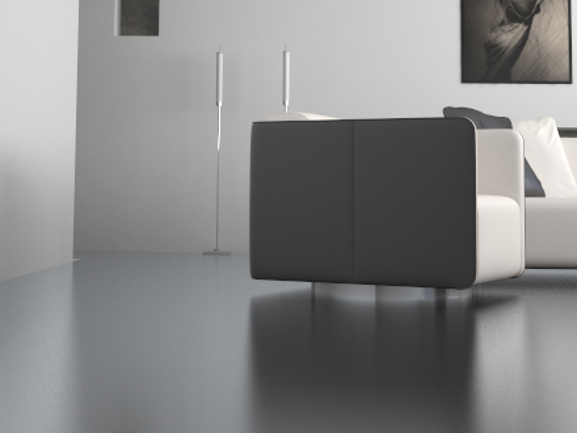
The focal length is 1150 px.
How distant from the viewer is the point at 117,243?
7.91 m

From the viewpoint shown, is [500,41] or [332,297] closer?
[332,297]

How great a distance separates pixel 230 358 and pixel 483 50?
568 cm

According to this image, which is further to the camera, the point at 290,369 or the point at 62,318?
the point at 62,318

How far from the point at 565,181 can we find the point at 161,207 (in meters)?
3.00

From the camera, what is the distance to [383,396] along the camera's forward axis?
2137 millimetres

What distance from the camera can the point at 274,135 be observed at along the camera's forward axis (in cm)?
447

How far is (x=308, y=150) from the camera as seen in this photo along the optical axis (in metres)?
4.41

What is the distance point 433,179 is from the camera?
4.21 m

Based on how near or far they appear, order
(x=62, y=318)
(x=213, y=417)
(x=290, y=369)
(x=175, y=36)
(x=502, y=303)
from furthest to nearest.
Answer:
(x=175, y=36) → (x=502, y=303) → (x=62, y=318) → (x=290, y=369) → (x=213, y=417)

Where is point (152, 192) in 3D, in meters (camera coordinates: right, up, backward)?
(-0.93, 0.17, -7.90)

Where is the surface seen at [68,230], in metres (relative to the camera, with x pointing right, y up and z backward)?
(-1.21, -0.08, -6.36)

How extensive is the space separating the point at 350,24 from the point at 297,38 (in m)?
0.38

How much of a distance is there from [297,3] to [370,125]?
3761mm

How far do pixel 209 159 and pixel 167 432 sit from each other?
20.3ft

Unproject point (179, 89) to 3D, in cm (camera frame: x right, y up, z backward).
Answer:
(-75, 87, -789)

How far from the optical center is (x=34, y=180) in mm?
5455

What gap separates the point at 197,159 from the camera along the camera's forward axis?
7900mm

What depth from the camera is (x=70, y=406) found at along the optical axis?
6.48 feet

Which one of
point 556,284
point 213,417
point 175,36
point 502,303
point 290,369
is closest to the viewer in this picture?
point 213,417

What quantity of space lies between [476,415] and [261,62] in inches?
240

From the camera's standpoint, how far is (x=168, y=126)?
25.9 ft

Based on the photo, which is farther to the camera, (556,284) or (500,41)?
(500,41)
